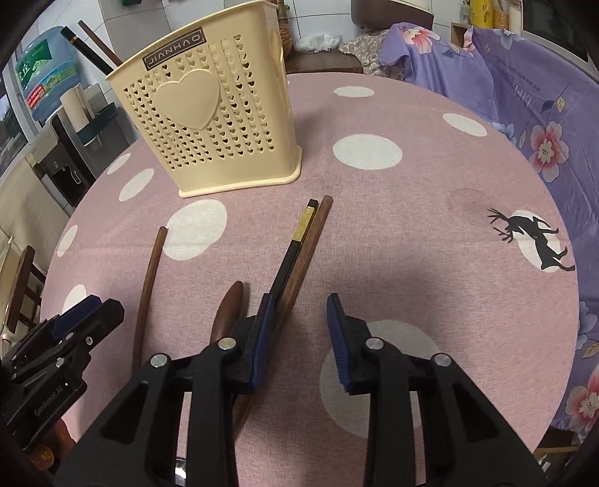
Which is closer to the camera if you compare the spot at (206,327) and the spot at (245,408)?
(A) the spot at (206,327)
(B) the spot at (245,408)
B

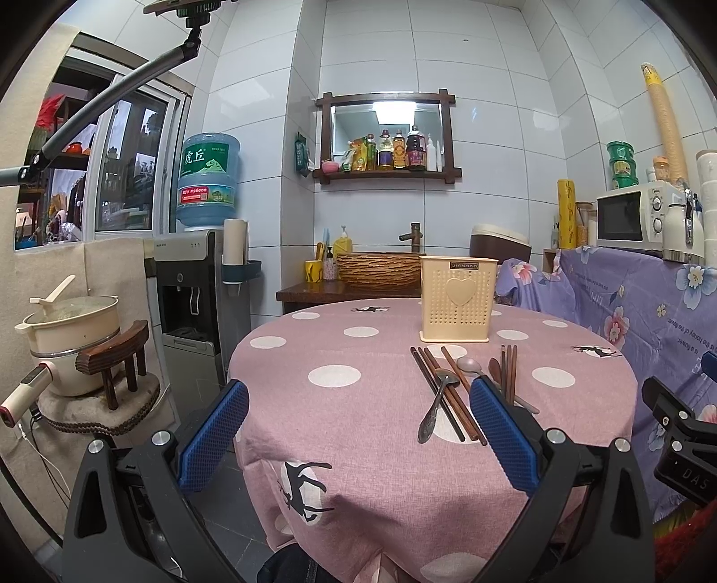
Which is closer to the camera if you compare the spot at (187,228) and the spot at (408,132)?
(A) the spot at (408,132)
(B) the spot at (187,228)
B

